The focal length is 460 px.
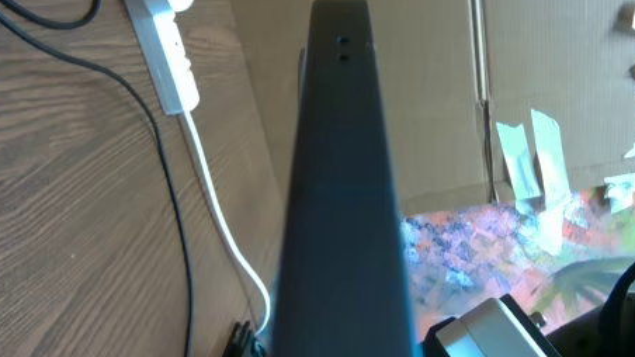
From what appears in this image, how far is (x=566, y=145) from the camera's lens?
909 millimetres

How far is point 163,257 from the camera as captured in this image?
0.46 meters

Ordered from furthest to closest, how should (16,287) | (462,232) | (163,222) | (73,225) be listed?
1. (462,232)
2. (163,222)
3. (73,225)
4. (16,287)

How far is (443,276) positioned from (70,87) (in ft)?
2.89

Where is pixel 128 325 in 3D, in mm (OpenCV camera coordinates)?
(-158, 124, 384)

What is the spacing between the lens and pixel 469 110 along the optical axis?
2.948 feet

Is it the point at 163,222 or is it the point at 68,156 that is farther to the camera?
the point at 163,222

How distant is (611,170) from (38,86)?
1.00 m

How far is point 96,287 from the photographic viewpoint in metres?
0.35

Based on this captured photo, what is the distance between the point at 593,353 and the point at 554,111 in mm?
800

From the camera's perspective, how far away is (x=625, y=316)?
0.630 feet

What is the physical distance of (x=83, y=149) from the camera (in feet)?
1.22

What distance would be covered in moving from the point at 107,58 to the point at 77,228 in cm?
16.7

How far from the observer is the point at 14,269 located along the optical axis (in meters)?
0.28

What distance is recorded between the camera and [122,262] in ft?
1.29

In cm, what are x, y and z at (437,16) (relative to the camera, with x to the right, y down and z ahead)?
(22.2, -29.7, 84.4)

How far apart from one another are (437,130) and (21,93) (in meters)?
0.74

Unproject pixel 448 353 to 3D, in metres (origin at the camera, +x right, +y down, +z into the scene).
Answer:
(0.040, 0.053, 0.134)

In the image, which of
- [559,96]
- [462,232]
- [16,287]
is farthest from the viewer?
[462,232]

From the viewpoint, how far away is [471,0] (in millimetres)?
830

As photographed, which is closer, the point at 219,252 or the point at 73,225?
the point at 73,225

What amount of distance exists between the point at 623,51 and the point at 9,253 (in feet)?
3.24

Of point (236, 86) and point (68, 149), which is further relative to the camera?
point (236, 86)
